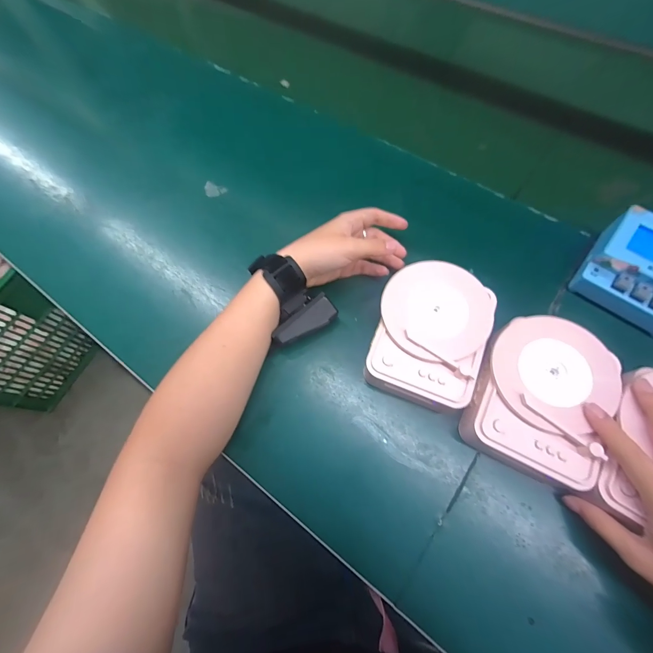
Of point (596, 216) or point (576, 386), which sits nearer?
point (576, 386)

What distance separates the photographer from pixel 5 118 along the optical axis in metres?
0.843

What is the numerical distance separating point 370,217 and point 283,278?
0.127m

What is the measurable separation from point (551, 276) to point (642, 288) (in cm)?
7.6

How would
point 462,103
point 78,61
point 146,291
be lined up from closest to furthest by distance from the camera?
1. point 462,103
2. point 78,61
3. point 146,291

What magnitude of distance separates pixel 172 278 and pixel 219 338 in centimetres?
121.2

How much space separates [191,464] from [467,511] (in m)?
0.244

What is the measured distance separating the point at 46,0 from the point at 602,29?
1.281m

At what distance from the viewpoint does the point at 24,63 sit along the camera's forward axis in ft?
2.624

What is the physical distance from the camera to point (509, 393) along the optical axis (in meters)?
0.266

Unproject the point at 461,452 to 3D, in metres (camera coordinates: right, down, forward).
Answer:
(0.128, 0.119, 0.296)

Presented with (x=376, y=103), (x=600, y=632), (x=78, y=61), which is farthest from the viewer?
(x=78, y=61)

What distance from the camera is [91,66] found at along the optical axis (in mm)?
881

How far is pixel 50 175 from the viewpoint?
1004 mm

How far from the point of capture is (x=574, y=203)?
0.387m

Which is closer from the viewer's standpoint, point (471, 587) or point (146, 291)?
point (471, 587)

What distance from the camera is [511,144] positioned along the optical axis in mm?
440

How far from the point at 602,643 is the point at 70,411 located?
1.386 metres

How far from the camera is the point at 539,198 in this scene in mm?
398

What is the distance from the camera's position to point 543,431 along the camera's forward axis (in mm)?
256

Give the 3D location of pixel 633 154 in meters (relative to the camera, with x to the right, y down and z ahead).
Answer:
(0.432, -0.242, 0.441)

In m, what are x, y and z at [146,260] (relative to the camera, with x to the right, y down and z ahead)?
(-0.734, -0.271, 1.276)

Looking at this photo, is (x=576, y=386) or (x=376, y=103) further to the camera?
(x=376, y=103)
